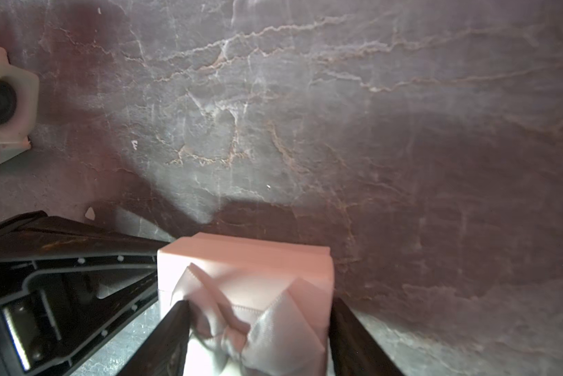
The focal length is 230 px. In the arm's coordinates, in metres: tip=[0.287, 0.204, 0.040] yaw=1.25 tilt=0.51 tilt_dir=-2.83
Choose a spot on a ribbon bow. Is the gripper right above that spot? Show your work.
Ribbon bow: pixel (264, 324)
Where the gripper would land: (256, 315)
Gap right in the picture ~ 0.008 m
Gap up in the picture ~ 0.006 m (measured parallel to the ground, though from here the point appears below the landing spot)
Picture right, in the arm's axes = (cos(yaw), sin(yaw)) = (cos(1.25), sin(1.25)) = (0.315, 0.949)
Picture up, in the arm's axes = (-sin(yaw), cos(yaw)) = (-0.949, 0.315)
Move = gap right * picture right + gap up * picture up = 0.008 * (0.315, 0.949) + 0.006 * (-0.949, 0.315) = (-0.003, 0.009) m
New position = tip + move = (0.287, 0.204) + (-0.003, 0.009) = (0.284, 0.213) m
Length of the move = sqrt((-0.003)**2 + 0.009**2) = 0.009 m
Lined up (within 0.02 m)? 0.009 < 0.02, so yes
